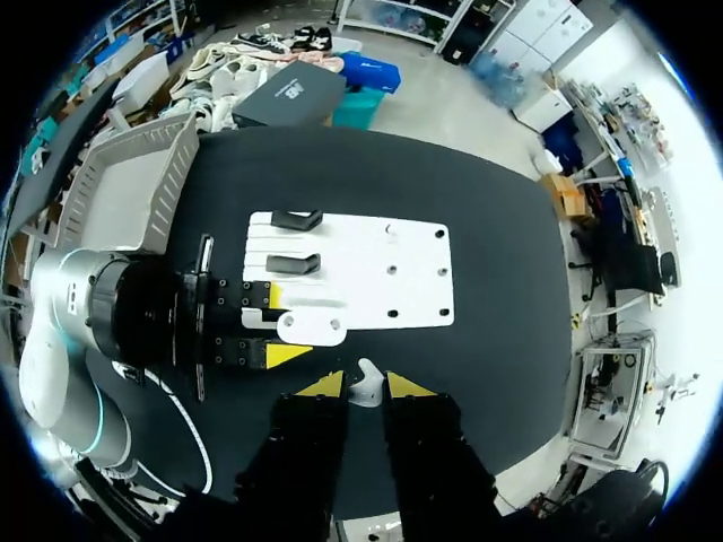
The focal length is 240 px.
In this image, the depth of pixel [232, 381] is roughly 27 cm.
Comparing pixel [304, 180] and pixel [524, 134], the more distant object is pixel [524, 134].
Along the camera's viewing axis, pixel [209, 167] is 30 cm out.
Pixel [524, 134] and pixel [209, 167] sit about 274 cm from each other.
